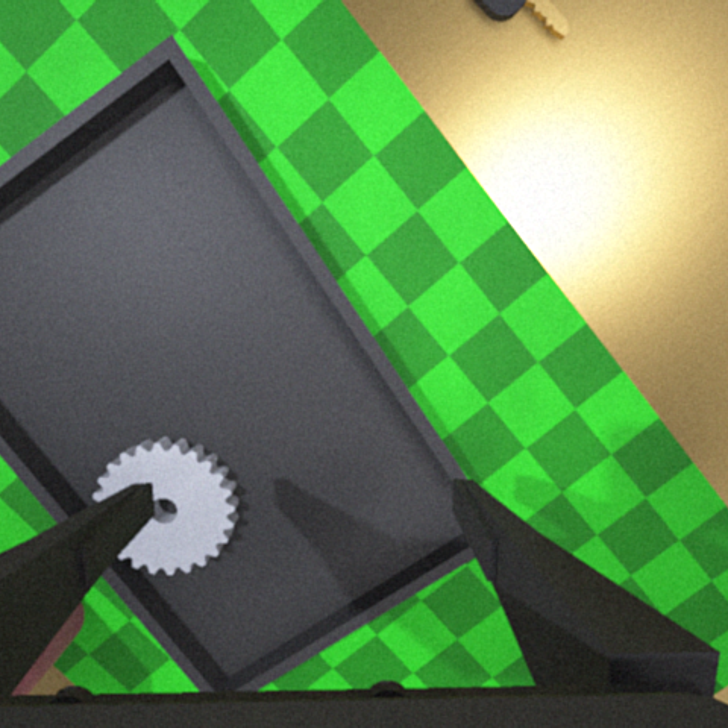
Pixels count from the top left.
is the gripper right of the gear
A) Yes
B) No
A
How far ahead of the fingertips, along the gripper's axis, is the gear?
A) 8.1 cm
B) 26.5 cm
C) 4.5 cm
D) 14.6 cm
C
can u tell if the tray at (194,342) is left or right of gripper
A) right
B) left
B
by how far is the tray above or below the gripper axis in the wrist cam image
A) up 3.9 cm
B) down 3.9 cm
A
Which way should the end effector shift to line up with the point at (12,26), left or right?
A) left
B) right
A
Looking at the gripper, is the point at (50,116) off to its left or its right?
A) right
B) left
B
